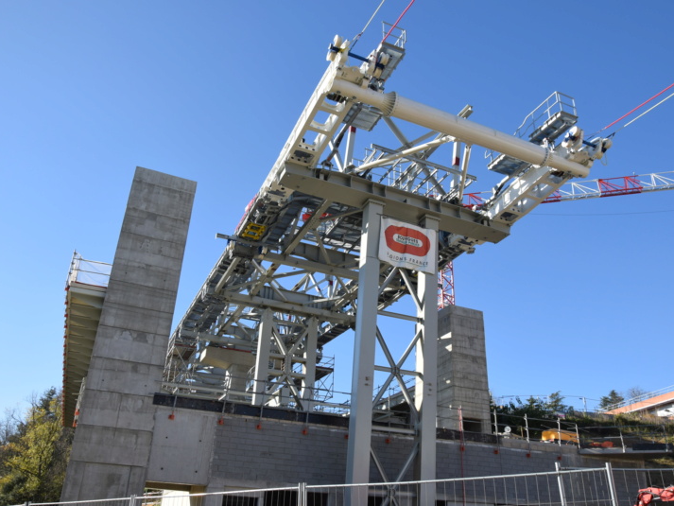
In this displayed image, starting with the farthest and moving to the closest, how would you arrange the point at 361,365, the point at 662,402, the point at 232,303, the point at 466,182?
the point at 662,402 > the point at 232,303 > the point at 466,182 > the point at 361,365

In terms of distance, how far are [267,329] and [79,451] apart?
40.9 feet

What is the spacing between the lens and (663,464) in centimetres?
2579

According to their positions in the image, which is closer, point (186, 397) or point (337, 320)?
point (186, 397)

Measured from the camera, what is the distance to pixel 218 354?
35835mm

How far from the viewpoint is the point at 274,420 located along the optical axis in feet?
64.9

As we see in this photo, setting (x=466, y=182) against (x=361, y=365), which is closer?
(x=361, y=365)

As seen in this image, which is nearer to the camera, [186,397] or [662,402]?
[186,397]

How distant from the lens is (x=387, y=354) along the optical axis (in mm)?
20252

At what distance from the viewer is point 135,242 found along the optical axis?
2034 cm

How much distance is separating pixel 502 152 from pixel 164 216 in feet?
37.4

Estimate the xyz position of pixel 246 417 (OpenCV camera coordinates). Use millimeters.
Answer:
(-2822, 5121, 19500)

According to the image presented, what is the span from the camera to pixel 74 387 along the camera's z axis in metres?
34.6

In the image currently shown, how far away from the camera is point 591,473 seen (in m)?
23.9

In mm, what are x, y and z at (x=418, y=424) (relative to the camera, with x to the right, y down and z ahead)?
(2557, 5374, 19561)

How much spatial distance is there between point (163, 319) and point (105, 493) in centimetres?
518

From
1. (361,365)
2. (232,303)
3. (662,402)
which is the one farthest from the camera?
(662,402)

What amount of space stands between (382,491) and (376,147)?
1124cm

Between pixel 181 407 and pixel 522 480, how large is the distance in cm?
1187

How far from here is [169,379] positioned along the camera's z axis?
143 ft

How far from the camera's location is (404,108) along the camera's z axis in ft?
61.7

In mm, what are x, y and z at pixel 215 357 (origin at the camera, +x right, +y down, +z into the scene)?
(-6958, 5937, 35808)

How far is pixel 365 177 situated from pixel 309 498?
10710 mm
